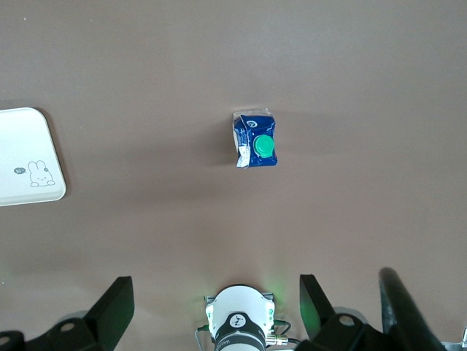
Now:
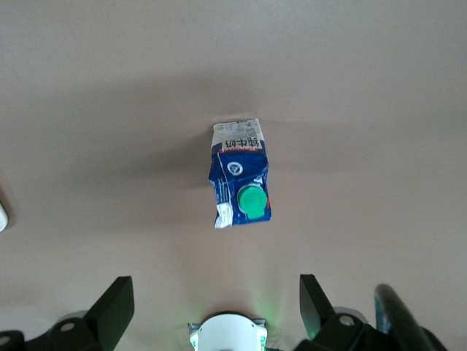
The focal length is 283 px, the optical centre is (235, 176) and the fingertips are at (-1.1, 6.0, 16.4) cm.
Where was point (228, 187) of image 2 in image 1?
[247, 134]
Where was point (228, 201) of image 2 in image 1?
[247, 144]
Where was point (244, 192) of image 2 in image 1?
[258, 138]
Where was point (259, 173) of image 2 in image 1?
[269, 126]
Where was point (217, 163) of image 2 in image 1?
[239, 120]
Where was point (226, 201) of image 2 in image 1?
[246, 144]
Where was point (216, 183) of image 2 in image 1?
[239, 130]
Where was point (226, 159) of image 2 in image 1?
[246, 118]
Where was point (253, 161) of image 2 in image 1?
[264, 120]
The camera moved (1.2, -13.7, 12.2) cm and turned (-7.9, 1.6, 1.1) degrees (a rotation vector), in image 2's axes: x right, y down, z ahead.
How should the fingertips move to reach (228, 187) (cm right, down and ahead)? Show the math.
Same point in image 1: (247, 134)
Lens distortion: small
Corrected for the turn = (247, 134) rotated by (7.9, -1.6, -1.1) degrees = (238, 93)
Shift in y = 93 - 187 = -94 px
Pixels from centre = 93 - 176 = -83 px
Depth = (focal length × move down - pixels from centre × move ahead) / shift = (283 × (-13.7) - (-83) × 12.2) / (-94) = (-3877.1 - (-1012.6)) / (-94) = -2864.5 / (-94) = 30.5 cm
Right of the camera = (x - centre x) × depth / focal length = (228 - 235) × 30.5 / 283 = -0.8 cm
Down from the camera = (y - centre y) × depth / focal length = (187 - 176) × 30.5 / 283 = 1.2 cm
Offset = (right, down, depth) - fingertips = (-0.8, 1.2, 30.5) - (-1.1, 6.0, 16.4) = (0.3, -4.8, 14.1) cm
Would closing now pinch that exact spot? no
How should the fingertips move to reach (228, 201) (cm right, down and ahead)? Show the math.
Same point in image 1: (247, 144)
Lens distortion: small
Corrected for the turn = (247, 144) rotated by (7.9, -1.6, -1.1) degrees = (238, 103)
Shift in y = 103 - 201 = -98 px
Pixels from centre = 103 - 176 = -73 px
Depth = (focal length × move down - pixels from centre × move ahead) / shift = (283 × (-13.7) - (-73) × 12.2) / (-98) = (-3877.1 - (-890.6)) / (-98) = -2986.5 / (-98) = 30.5 cm
Right of the camera = (x - centre x) × depth / focal length = (228 - 235) × 30.5 / 283 = -0.8 cm
Down from the camera = (y - centre y) × depth / focal length = (201 - 176) × 30.5 / 283 = 2.7 cm
Offset = (right, down, depth) - fingertips = (-0.8, 2.7, 30.5) - (-1.1, 6.0, 16.4) = (0.3, -3.3, 14.1) cm
Would closing now pinch that exact spot? no
